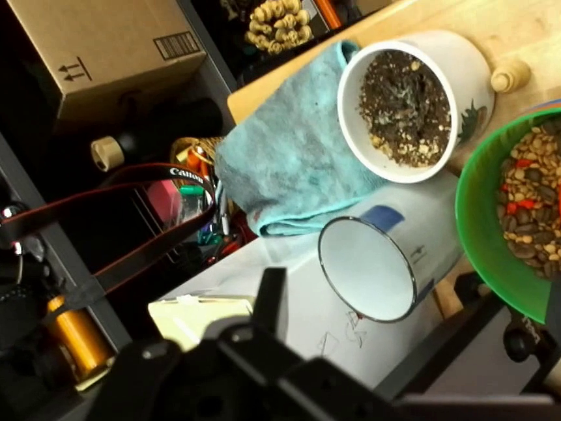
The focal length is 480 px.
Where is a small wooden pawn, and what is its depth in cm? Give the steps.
Pixel: (511, 75)
Edge pixels: (503, 61), (517, 89)
Size in the image = √((517 − 503)² + (89 − 61)²) = 31 px
Real size ≈ 1.8 cm
Depth = focal length × real size / size in the image = 480 × 1.8 / 31 = 27.9 cm
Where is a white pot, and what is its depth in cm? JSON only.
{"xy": [465, 72], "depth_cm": 25.7}
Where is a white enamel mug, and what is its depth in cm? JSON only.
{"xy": [425, 232], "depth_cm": 27.9}
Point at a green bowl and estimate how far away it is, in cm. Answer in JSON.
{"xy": [487, 268], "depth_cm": 27.0}
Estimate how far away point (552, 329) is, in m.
0.16
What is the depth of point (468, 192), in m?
0.26
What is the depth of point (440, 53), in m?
0.25
